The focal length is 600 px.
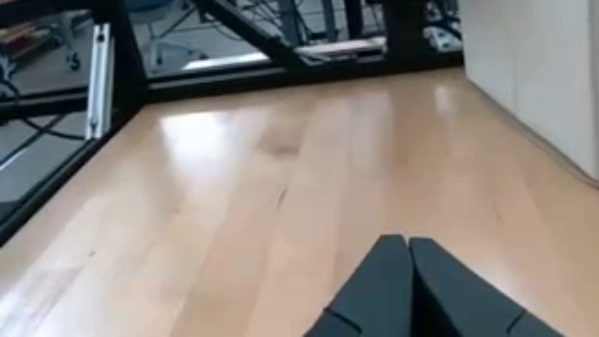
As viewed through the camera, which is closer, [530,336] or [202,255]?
[530,336]

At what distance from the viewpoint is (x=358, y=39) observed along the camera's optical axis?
763 millimetres

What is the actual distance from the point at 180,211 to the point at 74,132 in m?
0.34

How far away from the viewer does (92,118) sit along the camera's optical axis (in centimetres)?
75.6

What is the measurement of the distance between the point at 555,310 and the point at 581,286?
1.03 inches

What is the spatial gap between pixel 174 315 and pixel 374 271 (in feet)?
1.05

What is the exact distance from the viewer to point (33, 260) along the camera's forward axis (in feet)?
1.60

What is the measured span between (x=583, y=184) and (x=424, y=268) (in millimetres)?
391

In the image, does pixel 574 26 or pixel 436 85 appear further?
pixel 436 85

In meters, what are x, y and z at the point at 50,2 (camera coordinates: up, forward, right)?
(0.216, 0.806, -0.323)

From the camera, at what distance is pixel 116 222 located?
1.700 feet

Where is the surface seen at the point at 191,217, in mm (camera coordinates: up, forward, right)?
(-40, 501, -88)

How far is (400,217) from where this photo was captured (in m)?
0.44

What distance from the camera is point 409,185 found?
476mm

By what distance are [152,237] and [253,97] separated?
314mm

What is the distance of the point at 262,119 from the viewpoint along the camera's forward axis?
0.68 m

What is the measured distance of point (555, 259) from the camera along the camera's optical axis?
1.175ft

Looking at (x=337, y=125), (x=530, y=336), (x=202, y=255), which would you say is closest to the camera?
(x=530, y=336)

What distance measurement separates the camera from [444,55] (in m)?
0.73

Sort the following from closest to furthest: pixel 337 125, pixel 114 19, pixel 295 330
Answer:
pixel 295 330 < pixel 337 125 < pixel 114 19

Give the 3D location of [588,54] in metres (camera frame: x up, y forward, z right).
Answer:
(0.078, 0.387, 0.196)

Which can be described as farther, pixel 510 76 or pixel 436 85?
pixel 436 85

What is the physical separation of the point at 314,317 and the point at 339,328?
0.973 feet
